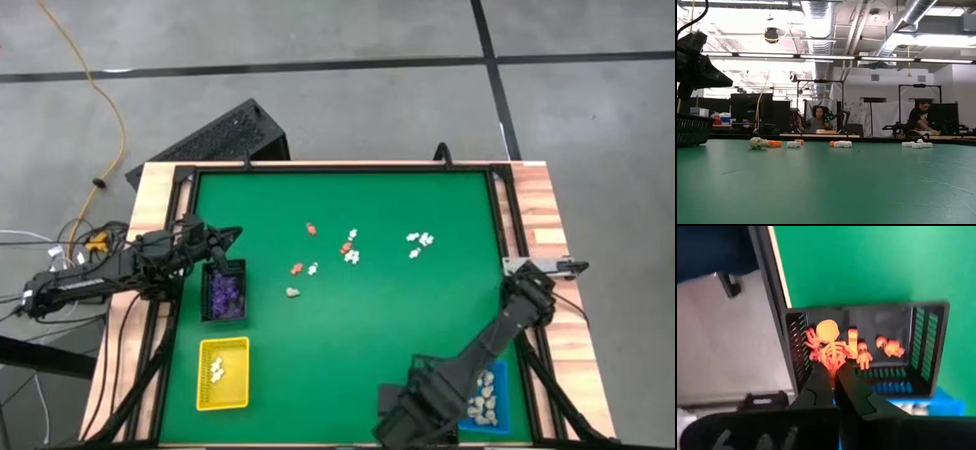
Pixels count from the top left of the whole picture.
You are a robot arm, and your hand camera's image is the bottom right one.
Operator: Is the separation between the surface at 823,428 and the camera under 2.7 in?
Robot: Yes.
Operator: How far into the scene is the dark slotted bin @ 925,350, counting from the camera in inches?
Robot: 8.8 in.
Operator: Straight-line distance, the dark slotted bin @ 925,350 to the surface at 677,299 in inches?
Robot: 44.4 in.
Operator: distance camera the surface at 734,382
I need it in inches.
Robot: 44.2 in.
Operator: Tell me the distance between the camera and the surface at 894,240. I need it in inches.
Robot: 8.5 in.
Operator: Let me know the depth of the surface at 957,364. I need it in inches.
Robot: 10.6 in.
